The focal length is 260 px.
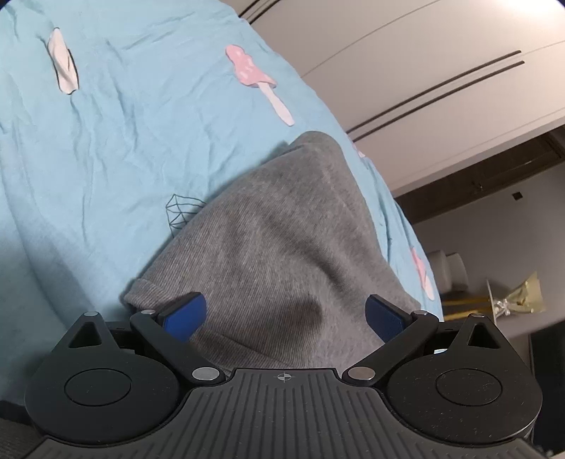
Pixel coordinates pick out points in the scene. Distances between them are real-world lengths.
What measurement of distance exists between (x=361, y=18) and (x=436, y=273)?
69.07 inches

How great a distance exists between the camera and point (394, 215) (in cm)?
60.6

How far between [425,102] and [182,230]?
1.354 meters

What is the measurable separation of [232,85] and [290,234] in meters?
0.189

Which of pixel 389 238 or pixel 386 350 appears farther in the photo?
pixel 389 238

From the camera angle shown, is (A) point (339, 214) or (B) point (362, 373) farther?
(A) point (339, 214)

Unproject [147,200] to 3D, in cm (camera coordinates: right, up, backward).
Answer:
(-8.8, 2.2, -15.2)

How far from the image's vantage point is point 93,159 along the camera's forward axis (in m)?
0.128

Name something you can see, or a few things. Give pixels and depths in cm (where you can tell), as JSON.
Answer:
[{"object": "light blue bedsheet", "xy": [116, 141]}, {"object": "pale round container", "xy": [445, 268], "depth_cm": 178.7}]

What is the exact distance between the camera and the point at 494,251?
5.984ft

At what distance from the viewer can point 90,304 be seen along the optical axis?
0.109m

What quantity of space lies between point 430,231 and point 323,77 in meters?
2.057

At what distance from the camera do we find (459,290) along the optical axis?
1.785 meters

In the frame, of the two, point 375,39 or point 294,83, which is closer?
point 294,83

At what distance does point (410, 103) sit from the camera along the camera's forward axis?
1097mm

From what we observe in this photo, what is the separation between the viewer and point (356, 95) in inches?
45.01

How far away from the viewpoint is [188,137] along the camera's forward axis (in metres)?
0.188

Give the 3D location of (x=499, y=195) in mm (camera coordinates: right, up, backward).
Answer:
(2210, 398, -2041)
